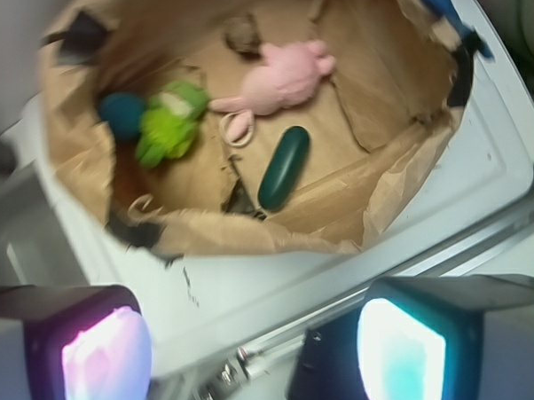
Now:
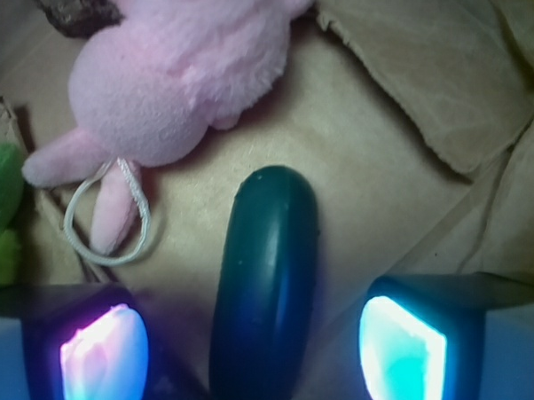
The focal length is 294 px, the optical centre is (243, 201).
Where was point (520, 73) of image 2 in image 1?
[408, 116]
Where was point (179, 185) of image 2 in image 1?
[262, 124]
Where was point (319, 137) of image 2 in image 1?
[318, 121]
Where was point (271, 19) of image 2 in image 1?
[312, 80]
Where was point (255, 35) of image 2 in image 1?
[305, 84]
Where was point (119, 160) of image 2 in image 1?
[248, 109]
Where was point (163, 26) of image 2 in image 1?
[280, 74]
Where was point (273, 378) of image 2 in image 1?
[280, 190]
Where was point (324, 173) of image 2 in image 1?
[316, 134]
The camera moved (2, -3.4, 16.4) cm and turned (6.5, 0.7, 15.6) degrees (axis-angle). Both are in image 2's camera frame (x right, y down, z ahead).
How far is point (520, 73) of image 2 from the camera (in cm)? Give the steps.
Same point in image 1: (408, 116)
Lens distortion: too large to triangulate
Depth ≈ 9.1 cm
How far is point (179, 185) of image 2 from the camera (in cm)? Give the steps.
Same point in image 1: (262, 124)
Lens distortion: small
With the camera's turn undone = (262, 124) rotated by (-6.5, -0.7, -15.6) degrees = (242, 157)
Shift in x = 242 − 179 = 63 px
Pixels from centre = 242 − 243 = -1 px
Depth = (focal length × move right − pixels from centre × move ahead) / shift = (294 × 2 − (-1) × 16.4) / 63 = (588 − (-16.4)) / 63 = 604.4 / 63 = 9.6 cm
